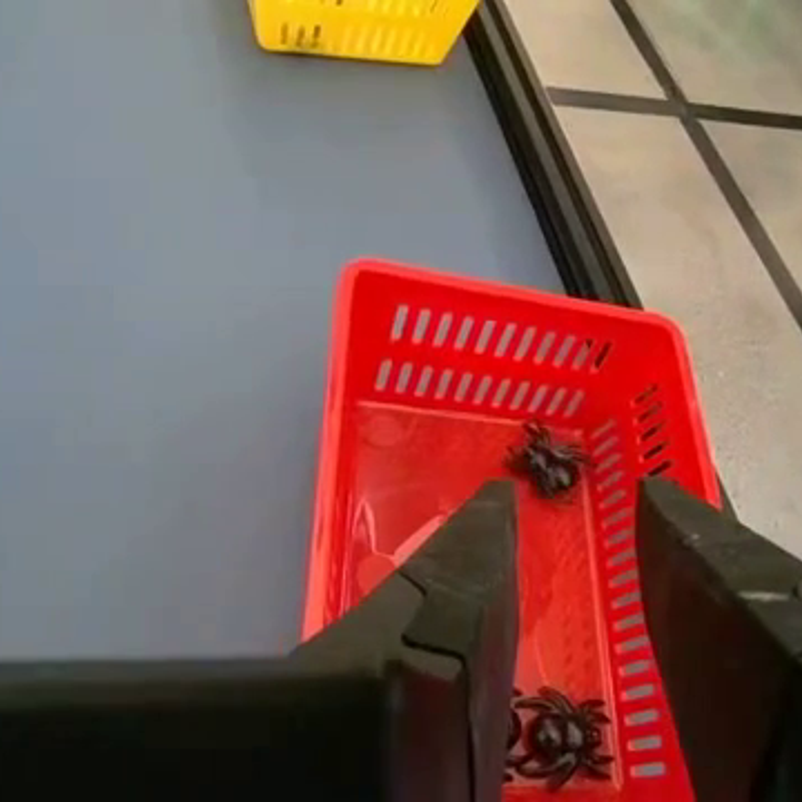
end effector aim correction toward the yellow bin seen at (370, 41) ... 7.3 centimetres left, then 9.5 centimetres up
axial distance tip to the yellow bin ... 28.2 centimetres
